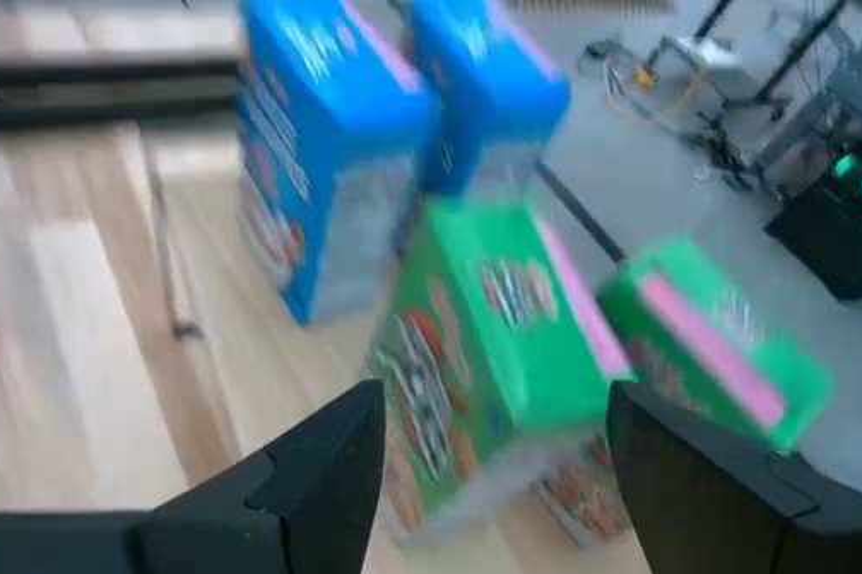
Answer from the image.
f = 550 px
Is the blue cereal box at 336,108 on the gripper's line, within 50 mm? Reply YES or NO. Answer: NO
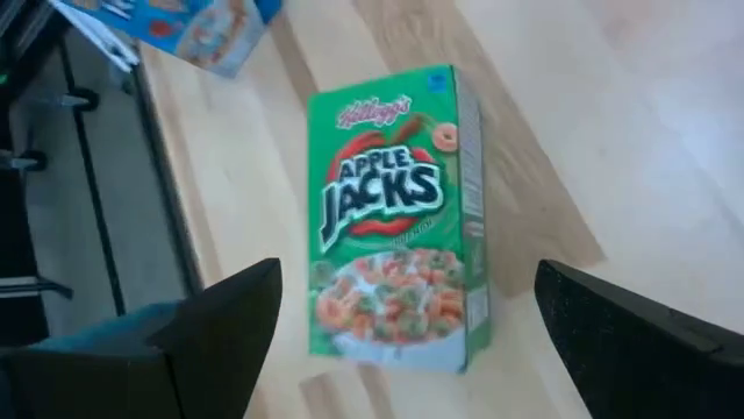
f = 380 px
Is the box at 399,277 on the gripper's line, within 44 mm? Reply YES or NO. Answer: YES
